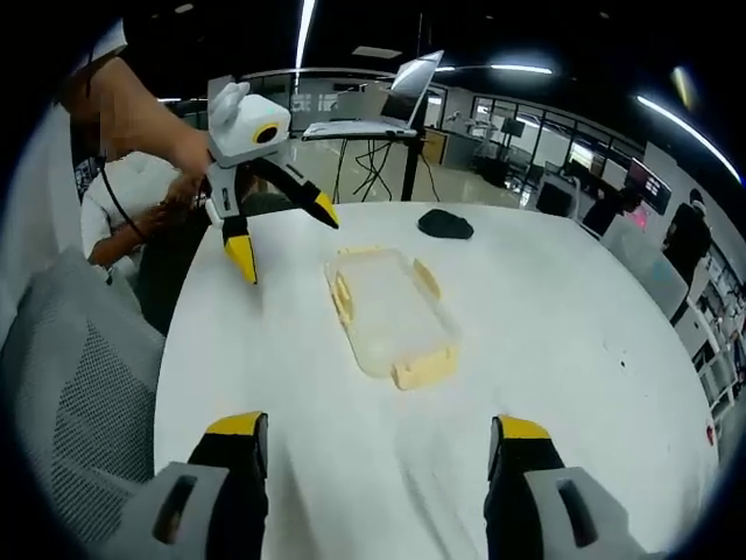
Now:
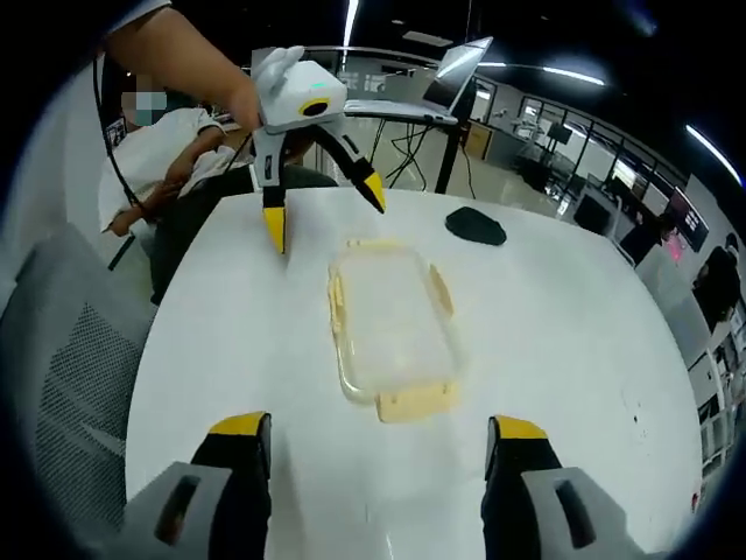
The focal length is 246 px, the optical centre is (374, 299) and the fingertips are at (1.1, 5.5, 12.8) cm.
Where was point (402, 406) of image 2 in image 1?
[415, 373]
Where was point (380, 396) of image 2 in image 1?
[395, 367]
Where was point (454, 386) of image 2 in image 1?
[453, 352]
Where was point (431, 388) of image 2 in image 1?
[437, 354]
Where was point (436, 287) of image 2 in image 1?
[422, 277]
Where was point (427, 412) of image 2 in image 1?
[436, 376]
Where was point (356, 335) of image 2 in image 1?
[362, 323]
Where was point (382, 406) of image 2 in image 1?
[399, 375]
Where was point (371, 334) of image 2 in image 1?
[375, 320]
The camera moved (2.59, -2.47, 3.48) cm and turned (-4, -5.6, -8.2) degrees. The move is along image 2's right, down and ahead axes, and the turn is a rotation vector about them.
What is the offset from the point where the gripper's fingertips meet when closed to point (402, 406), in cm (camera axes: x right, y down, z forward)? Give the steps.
In image 1: (415, 373)
Lens distortion: too large to triangulate
Depth: about 16.8 cm
Right of the camera: about 2.1 cm
Down from the camera: about 7.8 cm
Offset = (right, down, depth) - fingertips = (2.1, 7.8, 16.8) - (1.1, 5.5, 12.8) = (1.0, 2.3, 4.0) cm
Between the fingers? no
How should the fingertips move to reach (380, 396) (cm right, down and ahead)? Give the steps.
In image 1: (395, 367)
Lens distortion: too large to triangulate
Depth: about 17.0 cm
Right of the camera: about 0.4 cm
Down from the camera: about 7.0 cm
Offset = (right, down, depth) - fingertips = (0.4, 7.0, 17.0) - (1.1, 5.5, 12.8) = (-0.7, 1.5, 4.2) cm
Between the fingers? no
